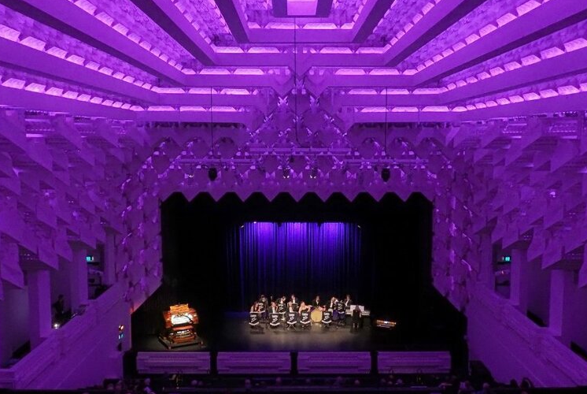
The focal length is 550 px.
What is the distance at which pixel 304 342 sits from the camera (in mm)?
18404

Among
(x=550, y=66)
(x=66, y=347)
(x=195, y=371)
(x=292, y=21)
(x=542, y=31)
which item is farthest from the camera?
(x=195, y=371)

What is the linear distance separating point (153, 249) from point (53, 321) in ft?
12.3

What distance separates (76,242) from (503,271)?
13644 mm

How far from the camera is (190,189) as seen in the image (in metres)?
17.8

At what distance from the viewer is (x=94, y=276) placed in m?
18.7

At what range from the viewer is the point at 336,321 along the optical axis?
779 inches

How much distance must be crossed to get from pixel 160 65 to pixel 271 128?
23.9ft

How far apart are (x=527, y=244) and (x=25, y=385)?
441 inches

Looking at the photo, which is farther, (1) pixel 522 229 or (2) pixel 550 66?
(1) pixel 522 229

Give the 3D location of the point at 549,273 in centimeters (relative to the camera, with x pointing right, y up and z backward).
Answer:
(753, -225, -1604)

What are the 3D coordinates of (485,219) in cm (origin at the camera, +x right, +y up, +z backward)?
(512, -60, -1456)

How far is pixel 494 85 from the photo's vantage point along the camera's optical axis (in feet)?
22.3

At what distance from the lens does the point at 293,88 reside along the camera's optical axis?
9.95 meters

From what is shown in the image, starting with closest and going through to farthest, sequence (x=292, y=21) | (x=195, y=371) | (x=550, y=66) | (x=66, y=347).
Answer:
(x=550, y=66), (x=292, y=21), (x=66, y=347), (x=195, y=371)

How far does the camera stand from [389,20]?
706 cm

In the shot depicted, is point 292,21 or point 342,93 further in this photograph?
point 342,93

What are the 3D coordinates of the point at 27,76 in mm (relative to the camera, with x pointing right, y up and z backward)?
(-3085, 1403, -6458)

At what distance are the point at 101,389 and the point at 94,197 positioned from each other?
444 centimetres

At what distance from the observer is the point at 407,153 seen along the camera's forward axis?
1622cm

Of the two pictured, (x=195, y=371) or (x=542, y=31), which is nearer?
(x=542, y=31)

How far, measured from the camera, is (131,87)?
816cm

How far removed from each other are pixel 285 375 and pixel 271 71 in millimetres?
9998
